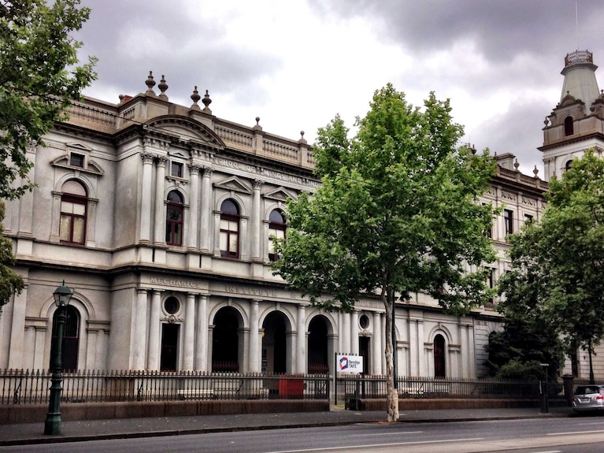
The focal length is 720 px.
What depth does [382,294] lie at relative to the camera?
25.7 m

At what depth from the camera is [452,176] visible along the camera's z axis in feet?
87.5

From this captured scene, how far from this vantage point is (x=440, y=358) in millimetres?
42017

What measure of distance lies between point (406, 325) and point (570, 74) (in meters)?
30.4

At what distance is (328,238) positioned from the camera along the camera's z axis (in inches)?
1020

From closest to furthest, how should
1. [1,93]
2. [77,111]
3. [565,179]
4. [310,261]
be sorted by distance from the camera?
[1,93], [310,261], [77,111], [565,179]

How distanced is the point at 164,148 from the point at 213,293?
6.83 metres

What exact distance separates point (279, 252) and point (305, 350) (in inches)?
372

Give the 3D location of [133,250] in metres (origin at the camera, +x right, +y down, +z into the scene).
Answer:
(-7.15, 1.00, 30.54)

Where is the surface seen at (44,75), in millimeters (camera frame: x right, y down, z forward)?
(-5604, -3291, 15634)

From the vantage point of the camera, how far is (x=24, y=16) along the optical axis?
1579cm

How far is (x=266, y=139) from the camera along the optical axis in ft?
118

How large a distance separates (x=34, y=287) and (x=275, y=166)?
1297cm

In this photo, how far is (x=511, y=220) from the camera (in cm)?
4746

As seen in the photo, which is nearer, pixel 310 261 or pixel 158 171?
pixel 310 261

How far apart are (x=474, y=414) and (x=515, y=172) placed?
74.8 feet

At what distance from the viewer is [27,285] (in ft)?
93.4

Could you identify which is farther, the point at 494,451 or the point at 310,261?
the point at 310,261

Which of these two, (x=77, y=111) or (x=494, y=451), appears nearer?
(x=494, y=451)

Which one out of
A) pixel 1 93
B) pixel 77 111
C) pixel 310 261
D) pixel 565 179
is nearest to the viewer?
pixel 1 93

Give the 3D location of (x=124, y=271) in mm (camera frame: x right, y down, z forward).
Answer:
(-7460, 1890, 30300)

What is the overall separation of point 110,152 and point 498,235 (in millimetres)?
25423

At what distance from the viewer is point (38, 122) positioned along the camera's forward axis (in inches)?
591
